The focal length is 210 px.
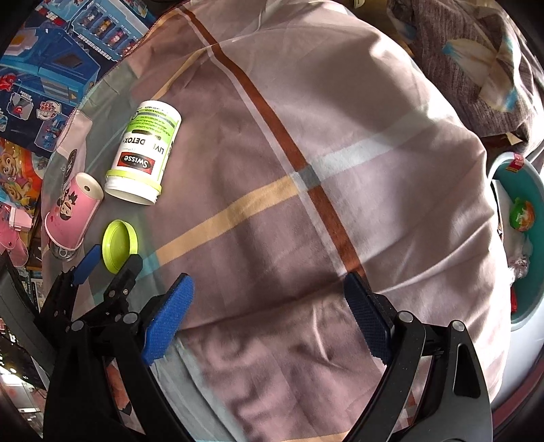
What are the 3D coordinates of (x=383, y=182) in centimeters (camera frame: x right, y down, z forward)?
(7.3, -2.4, 11.8)

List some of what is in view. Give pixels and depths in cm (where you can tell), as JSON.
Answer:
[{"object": "bin", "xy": [524, 177]}, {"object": "bottle", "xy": [146, 153], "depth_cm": 14.4}]

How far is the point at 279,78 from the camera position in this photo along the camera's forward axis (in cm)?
15.1

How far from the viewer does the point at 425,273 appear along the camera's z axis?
9.5 cm

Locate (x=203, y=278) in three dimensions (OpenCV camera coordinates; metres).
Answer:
(-0.049, 0.045, 0.148)

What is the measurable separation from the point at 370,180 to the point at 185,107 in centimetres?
19.2

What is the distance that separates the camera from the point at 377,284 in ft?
0.35

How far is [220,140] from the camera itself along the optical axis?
6.39 inches

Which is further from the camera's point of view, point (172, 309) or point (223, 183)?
point (223, 183)

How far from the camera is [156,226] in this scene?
0.17 m

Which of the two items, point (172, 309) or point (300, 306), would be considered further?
point (300, 306)

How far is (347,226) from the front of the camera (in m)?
0.12

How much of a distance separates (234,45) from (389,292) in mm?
248

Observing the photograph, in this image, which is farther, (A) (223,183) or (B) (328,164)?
(A) (223,183)

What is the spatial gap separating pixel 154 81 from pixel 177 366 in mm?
355

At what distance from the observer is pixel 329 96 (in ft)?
0.45

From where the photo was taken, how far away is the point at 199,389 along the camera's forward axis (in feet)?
0.43

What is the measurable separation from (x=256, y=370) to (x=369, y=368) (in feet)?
0.26
